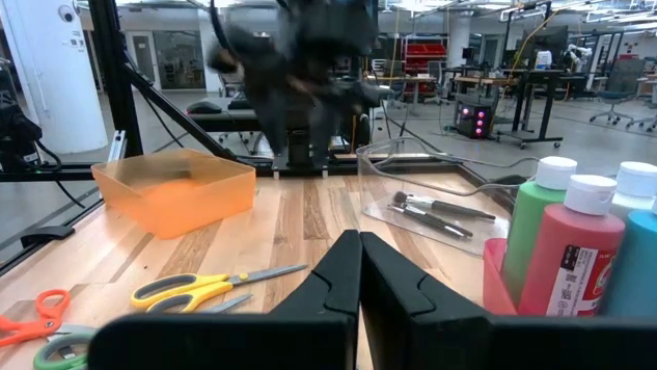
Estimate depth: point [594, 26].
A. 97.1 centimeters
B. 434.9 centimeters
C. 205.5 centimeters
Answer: B.
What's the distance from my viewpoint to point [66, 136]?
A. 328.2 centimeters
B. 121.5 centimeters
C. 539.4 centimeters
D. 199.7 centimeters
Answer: A.
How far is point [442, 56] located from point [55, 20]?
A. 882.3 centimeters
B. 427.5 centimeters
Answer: B.
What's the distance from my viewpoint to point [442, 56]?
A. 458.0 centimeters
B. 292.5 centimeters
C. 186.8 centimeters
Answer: A.
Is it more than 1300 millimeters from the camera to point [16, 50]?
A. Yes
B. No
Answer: A.
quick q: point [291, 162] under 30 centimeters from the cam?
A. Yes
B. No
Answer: B.
